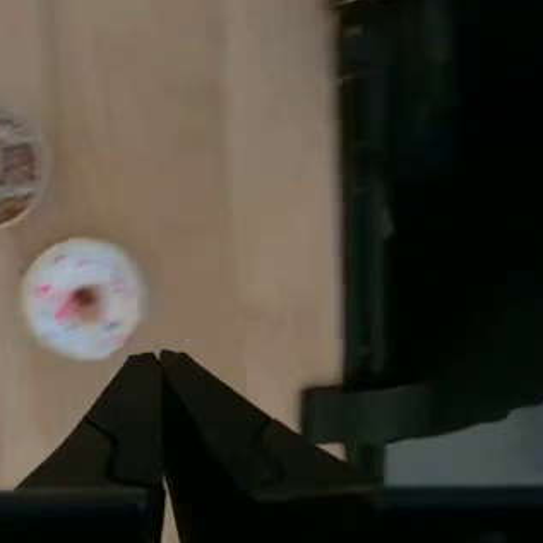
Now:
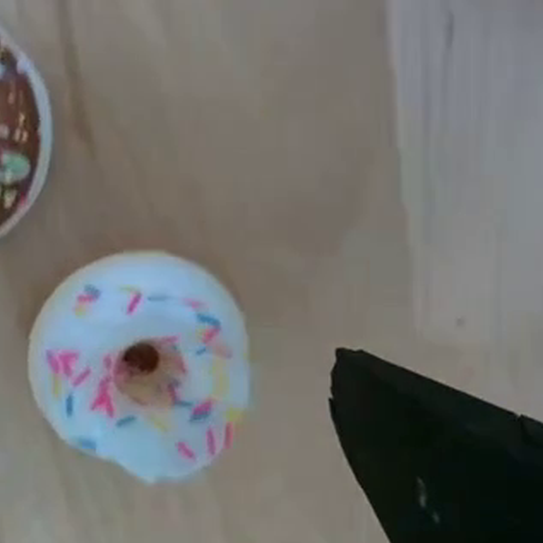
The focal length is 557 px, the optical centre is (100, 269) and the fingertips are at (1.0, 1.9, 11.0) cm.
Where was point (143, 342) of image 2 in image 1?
[85, 286]
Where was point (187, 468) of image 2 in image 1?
[104, 353]
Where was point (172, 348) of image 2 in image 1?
[100, 290]
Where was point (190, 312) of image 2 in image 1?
[110, 272]
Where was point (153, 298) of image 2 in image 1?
[91, 263]
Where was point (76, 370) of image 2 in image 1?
[48, 295]
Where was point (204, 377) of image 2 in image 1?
[116, 307]
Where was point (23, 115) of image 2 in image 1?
[35, 162]
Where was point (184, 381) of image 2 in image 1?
[105, 308]
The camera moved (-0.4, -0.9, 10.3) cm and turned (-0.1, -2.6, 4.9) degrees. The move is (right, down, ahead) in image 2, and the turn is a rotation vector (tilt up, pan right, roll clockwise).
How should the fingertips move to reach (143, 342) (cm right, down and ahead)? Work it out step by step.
In image 1: (85, 286)
Lens distortion: small
Corrected for the turn = (85, 286) rotated by (0.1, 2.6, -4.9) degrees = (112, 285)
Disparity in y = 285 - 342 = -57 px
Pixels from centre = 285 - 269 = 16 px
Depth = (focal length * move down - pixels from centre * move ahead) / disparity = (557 * (-0.9) - 16 * 10.3) / (-57) = (-501.3 - 164.8) / (-57) = -666.1 / (-57) = 11.7 cm
Right of the camera = (x - centre x) * depth / focal length = (143 - 100) * 11.7 / 557 = 0.9 cm
Down from the camera = (y - centre y) * depth / focal length = (342 - 269) * 11.7 / 557 = 1.5 cm
Offset = (right, down, depth) - fingertips = (0.9, 1.5, 11.7) - (1.0, 1.9, 11.0) = (-0.1, -0.4, 0.7) cm
If I closed now, would that point be between the fingertips? maybe
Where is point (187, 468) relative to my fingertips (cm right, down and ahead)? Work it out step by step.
In image 1: (104, 353)
Lens distortion: small
Corrected for the turn = (104, 353) rotated by (0.1, 2.6, -4.9) degrees = (136, 350)
Disparity in y = 350 - 468 = -118 px
Pixels from centre = 350 - 269 = 81 px
Depth = (focal length * move down - pixels from centre * move ahead) / disparity = (557 * (-0.9) - 81 * 10.3) / (-118) = (-501.3 - 834.3) / (-118) = -1335.6 / (-118) = 11.3 cm
Right of the camera = (x - centre x) * depth / focal length = (187 - 100) * 11.3 / 557 = 1.8 cm
Down from the camera = (y - centre y) * depth / focal length = (468 - 269) * 11.3 / 557 = 4.0 cm
Offset = (right, down, depth) - fingertips = (1.8, 4.0, 11.3) - (1.0, 1.9, 11.0) = (0.8, 2.1, 0.3) cm
If I closed now, would that point be between the fingertips? no
